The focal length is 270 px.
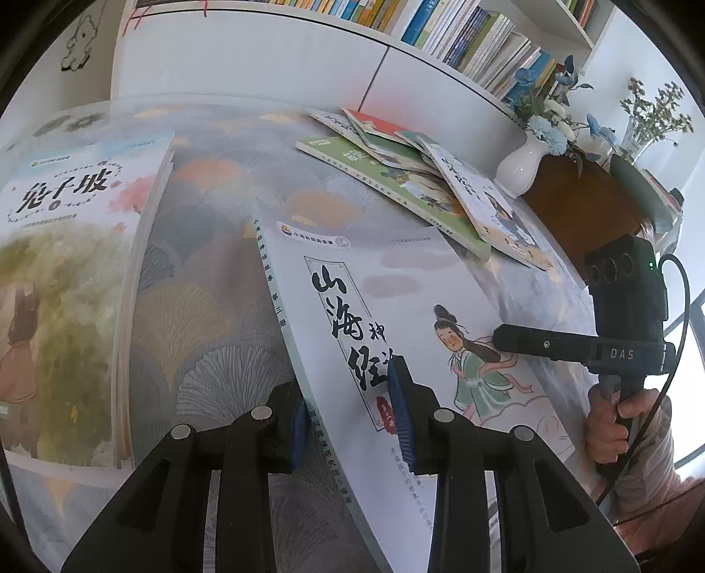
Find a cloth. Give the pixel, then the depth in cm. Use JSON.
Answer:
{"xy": [207, 335], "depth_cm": 10.9}

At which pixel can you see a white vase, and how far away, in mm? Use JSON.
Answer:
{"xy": [520, 165], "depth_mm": 475}

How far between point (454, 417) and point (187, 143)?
299mm

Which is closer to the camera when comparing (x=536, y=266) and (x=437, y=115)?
(x=536, y=266)

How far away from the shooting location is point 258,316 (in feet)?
0.413

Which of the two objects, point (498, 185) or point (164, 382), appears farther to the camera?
point (498, 185)

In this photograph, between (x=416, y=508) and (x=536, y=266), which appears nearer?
(x=416, y=508)

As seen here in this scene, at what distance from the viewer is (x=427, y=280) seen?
7.32 inches

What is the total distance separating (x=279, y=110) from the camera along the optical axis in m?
0.340

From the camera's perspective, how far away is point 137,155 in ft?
0.418

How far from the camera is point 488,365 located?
158 millimetres

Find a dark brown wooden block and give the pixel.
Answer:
(577, 212)

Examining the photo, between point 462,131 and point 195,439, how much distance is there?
2.219 feet

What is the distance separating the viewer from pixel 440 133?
502 mm

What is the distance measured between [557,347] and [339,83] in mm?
508

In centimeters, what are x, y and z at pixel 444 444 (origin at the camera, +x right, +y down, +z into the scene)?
(2.9, 4.5, 7.0)

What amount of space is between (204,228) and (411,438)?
15.4 cm

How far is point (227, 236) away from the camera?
14.8cm

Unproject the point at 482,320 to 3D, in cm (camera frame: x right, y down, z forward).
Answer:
(9.7, 1.9, 18.1)

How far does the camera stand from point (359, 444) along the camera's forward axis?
0.336ft
